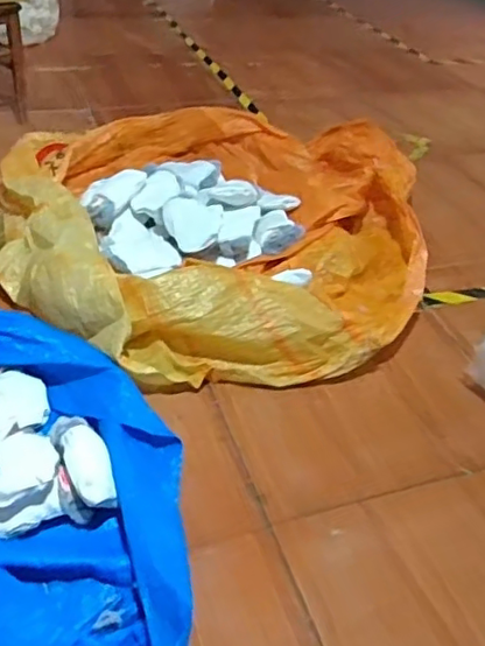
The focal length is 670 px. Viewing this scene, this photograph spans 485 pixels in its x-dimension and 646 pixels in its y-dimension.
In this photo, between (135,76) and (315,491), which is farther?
(135,76)

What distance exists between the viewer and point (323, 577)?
111.2 centimetres

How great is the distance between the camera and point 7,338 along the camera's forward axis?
1.310 metres

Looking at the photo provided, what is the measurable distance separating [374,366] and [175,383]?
16.38 inches

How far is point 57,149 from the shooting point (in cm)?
180.7

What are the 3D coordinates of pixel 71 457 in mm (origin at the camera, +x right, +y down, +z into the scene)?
(-278, 217, 1115)

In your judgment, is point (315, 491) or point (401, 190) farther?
point (401, 190)

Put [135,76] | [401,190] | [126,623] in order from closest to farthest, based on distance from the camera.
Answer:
[126,623] → [401,190] → [135,76]

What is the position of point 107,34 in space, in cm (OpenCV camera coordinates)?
(-56.0, -119.9, 266.4)

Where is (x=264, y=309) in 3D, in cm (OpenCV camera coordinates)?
(4.5, -3.0, 141.3)

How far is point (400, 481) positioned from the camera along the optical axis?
126.7 centimetres

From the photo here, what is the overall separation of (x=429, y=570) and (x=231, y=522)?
1.063 feet

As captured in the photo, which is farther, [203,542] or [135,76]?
[135,76]

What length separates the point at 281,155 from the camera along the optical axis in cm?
200.1

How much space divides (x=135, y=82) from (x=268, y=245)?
3.695ft

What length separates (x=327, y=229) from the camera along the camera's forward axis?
1.685 m

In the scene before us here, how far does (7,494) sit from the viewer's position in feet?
3.466

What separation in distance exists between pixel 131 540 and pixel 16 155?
1063 mm

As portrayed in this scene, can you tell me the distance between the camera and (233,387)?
137.8 centimetres

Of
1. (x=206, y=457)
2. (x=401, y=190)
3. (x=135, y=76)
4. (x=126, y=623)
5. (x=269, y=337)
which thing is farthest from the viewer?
(x=135, y=76)

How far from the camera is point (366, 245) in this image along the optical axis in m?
1.714

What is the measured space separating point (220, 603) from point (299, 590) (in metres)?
0.125

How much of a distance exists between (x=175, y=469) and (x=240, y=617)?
255 mm
